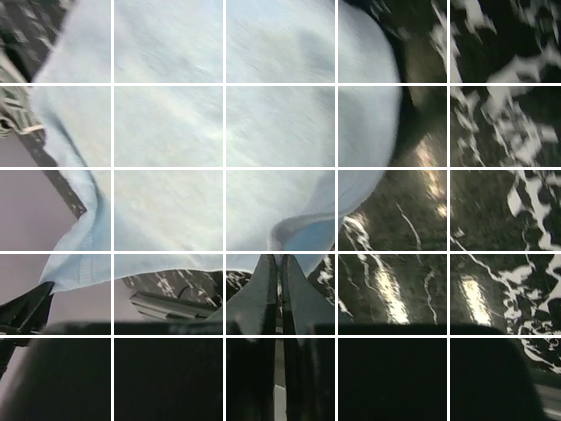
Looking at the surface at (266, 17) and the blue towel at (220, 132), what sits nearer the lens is the surface at (266, 17).
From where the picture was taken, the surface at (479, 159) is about 7.6 in away.
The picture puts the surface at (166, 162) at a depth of 13.8 in.
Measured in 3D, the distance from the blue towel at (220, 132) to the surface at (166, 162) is 3.6 in.
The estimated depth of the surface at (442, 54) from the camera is 6.9 in.
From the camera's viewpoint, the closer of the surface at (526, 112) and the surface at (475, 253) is the surface at (526, 112).
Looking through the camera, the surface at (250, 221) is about 12.5 in away.
